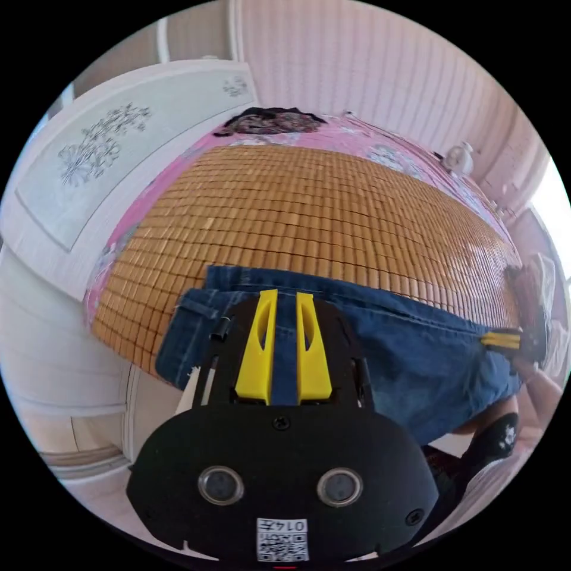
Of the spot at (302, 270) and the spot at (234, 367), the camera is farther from the spot at (302, 270).
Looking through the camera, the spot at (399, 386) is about 19.3 cm away.
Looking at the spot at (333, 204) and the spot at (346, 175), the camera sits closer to the spot at (333, 204).
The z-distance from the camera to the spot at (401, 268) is 28.3 cm.
